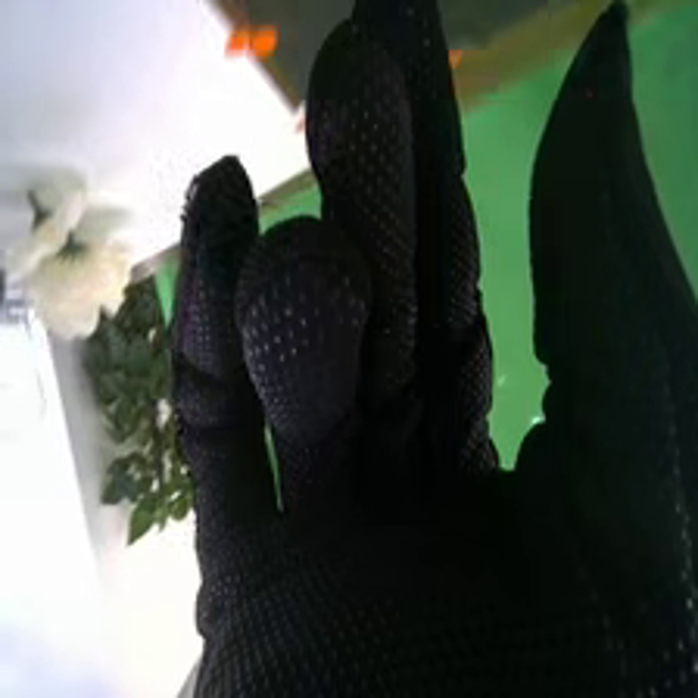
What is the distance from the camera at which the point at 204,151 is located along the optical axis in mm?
244

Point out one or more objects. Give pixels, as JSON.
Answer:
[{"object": "cream flower", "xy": [76, 282]}]

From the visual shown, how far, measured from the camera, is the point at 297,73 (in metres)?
0.219

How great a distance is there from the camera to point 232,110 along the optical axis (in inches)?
8.77

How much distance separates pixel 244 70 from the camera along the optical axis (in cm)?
19.8

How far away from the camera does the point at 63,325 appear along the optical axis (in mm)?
253
